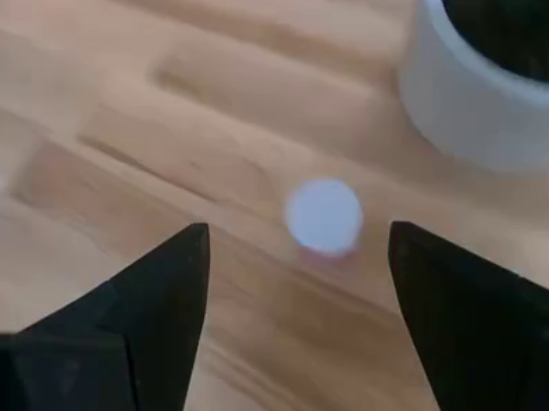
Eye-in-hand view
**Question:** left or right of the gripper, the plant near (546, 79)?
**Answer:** Right

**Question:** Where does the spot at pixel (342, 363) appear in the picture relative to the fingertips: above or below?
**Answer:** Below

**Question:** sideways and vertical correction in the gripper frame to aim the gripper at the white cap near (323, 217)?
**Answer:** 1.9 cm right, 4.6 cm down

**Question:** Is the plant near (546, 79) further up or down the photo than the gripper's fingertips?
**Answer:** Up

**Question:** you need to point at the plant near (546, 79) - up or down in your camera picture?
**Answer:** Up

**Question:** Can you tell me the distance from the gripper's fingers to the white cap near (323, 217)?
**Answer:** 11.3 cm

